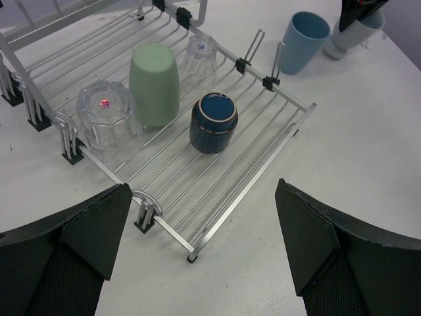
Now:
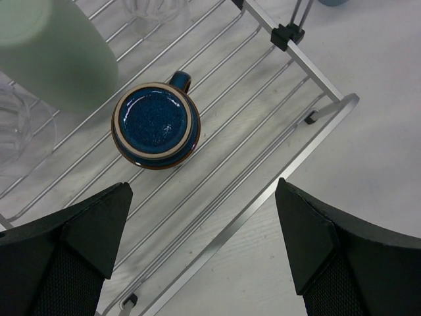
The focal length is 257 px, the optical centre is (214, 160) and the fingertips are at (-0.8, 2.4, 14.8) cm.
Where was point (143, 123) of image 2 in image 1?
[213, 108]
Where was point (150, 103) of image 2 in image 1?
[217, 99]
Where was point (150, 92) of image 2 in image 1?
[216, 94]
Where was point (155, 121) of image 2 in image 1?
[220, 106]
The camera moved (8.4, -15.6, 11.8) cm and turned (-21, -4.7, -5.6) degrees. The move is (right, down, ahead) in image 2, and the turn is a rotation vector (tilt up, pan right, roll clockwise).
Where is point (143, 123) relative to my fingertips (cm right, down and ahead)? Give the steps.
Match in image 1: (213, 108)
Lens distortion: small
Corrected for the turn = (213, 108) rotated by (21, 4.7, 5.6) degrees = (247, -2)
Shift in y = -2 - 123 = -125 px
Pixels from centre = -2 - 160 = -162 px
Depth = (focal length * move down - pixels from centre * move ahead) / shift = (257 * (-15.6) - (-162) * 11.8) / (-125) = (-4009.2 - (-1911.6)) / (-125) = -2097.6 / (-125) = 16.8 cm
Right of the camera = (x - centre x) * depth / focal length = (143 - 214) * 16.8 / 257 = -4.6 cm
Down from the camera = (y - centre y) * depth / focal length = (123 - 160) * 16.8 / 257 = -2.4 cm
Offset = (right, down, depth) - fingertips = (-4.6, -2.4, 16.8) - (-0.8, 2.4, 14.8) = (-3.8, -4.8, 2.0) cm
Is that point where the fingertips would close? no
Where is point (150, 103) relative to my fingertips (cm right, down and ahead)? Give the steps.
Match in image 1: (217, 99)
Lens distortion: small
Corrected for the turn = (217, 99) rotated by (21, 4.7, 5.6) degrees = (253, -14)
Shift in y = -14 - 103 = -117 px
Pixels from centre = -14 - 160 = -174 px
Depth = (focal length * move down - pixels from centre * move ahead) / shift = (257 * (-15.6) - (-174) * 11.8) / (-117) = (-4009.2 - (-2053.2)) / (-117) = -1956 / (-117) = 16.7 cm
Right of the camera = (x - centre x) * depth / focal length = (150 - 214) * 16.7 / 257 = -4.2 cm
Down from the camera = (y - centre y) * depth / focal length = (103 - 160) * 16.7 / 257 = -3.7 cm
Offset = (right, down, depth) - fingertips = (-4.2, -3.7, 16.7) - (-0.8, 2.4, 14.8) = (-3.4, -6.1, 1.9) cm
Is that point where the fingertips would close? no
